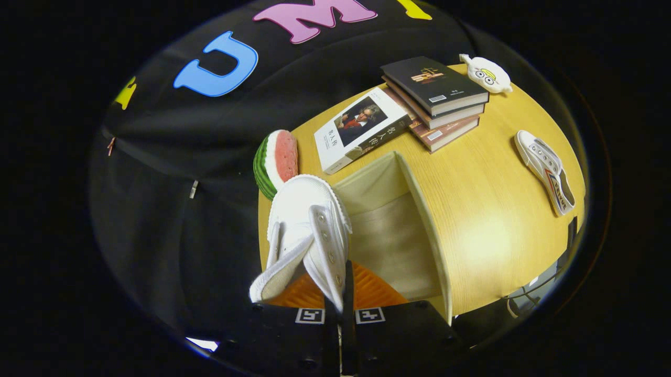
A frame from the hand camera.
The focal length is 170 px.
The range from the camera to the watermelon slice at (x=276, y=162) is 17.6 inches.
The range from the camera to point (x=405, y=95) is 12.7 inches.
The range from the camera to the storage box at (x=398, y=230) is 13.1 inches.
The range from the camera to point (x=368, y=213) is 15.0 inches.
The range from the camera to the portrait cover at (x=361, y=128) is 15.2 inches.
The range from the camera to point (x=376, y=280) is 4.1 inches.
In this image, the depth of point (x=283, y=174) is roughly 17.6 inches.
